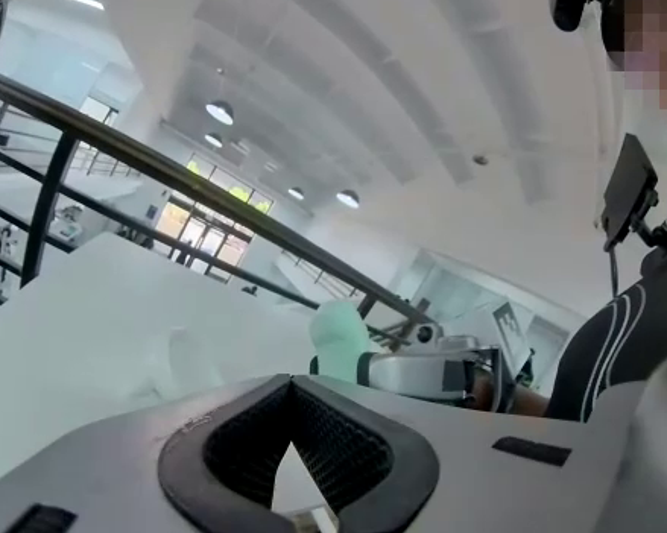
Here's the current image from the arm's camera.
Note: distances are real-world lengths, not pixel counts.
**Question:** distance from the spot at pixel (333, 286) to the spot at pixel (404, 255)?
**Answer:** about 187.1 centimeters

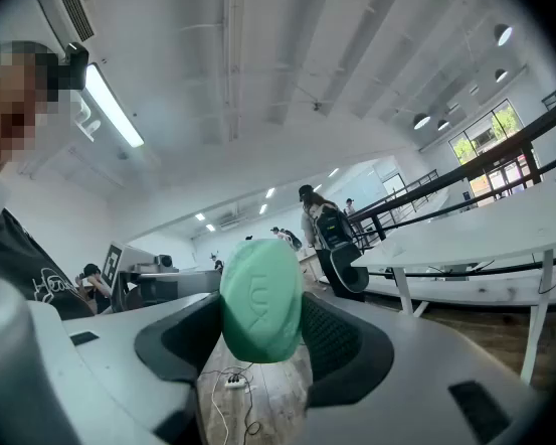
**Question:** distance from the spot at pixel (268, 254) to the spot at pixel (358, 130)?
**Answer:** about 530.2 centimeters

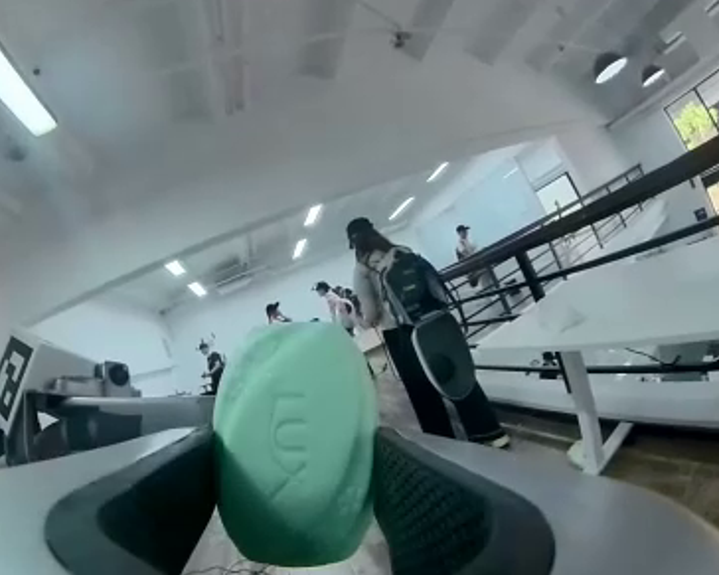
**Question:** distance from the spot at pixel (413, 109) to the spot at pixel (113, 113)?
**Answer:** about 336.2 centimeters

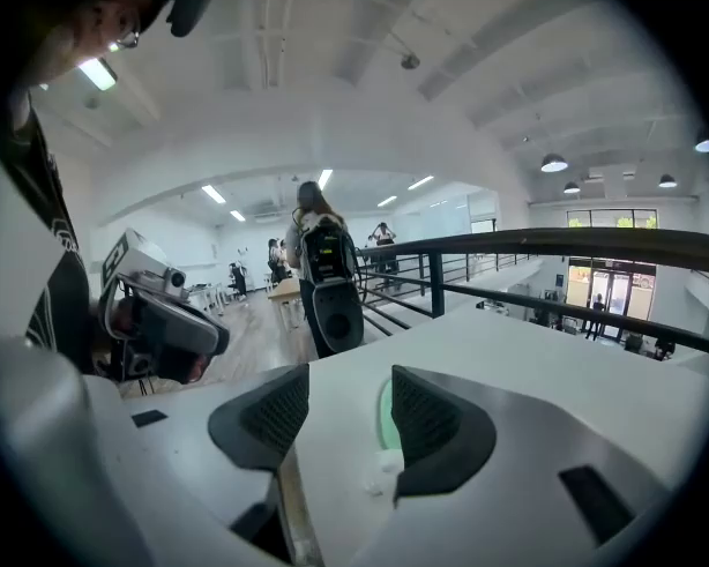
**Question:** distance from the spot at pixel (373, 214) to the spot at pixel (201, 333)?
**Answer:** about 629.8 centimeters

